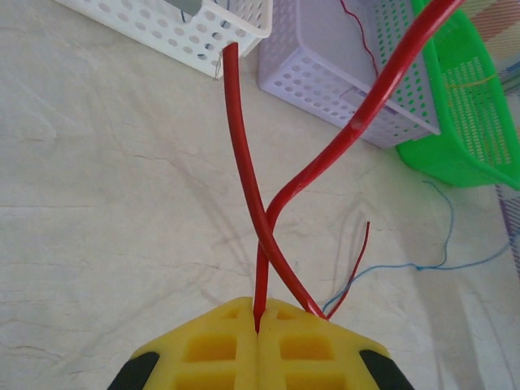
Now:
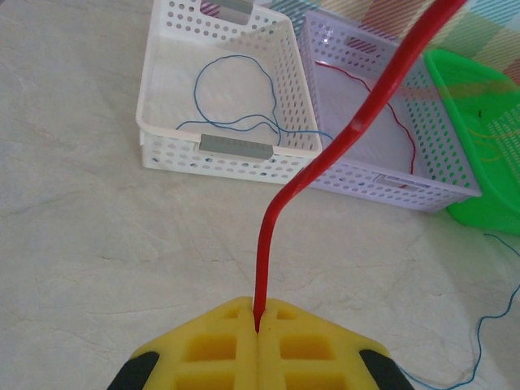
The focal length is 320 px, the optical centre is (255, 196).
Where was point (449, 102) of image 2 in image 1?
hidden
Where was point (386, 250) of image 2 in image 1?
[337, 178]
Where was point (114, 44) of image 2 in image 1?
out of view
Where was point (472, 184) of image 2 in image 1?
[432, 120]
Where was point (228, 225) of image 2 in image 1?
[162, 115]
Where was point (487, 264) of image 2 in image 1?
[422, 207]
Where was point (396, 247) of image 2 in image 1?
[347, 177]
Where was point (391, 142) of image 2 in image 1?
[356, 66]
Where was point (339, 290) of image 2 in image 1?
[285, 213]
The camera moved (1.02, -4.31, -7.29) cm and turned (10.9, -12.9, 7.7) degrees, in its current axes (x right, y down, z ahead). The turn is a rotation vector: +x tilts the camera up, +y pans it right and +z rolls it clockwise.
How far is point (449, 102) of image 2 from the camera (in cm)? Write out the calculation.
Same point in image 1: hidden, so can't triangulate
Estimated depth ≈ 51.8 cm
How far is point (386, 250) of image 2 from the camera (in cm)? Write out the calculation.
Same point in image 1: (337, 178)
Lens distortion: small
Without the rotation = (337, 178) rotated by (-10.9, 12.9, -7.7) degrees = (421, 223)
Disparity in x = 421 − 386 = 35 px
Pixels from centre = 421 − 255 = 166 px
Depth = (focal length × move right − pixels from centre × move ahead) ÷ disparity = (320 × 1.02 − 166 × (-7.29)) ÷ 35 = (326.4 − (-1210.14)) ÷ 35 = 1536.54 ÷ 35 = 43.9 cm
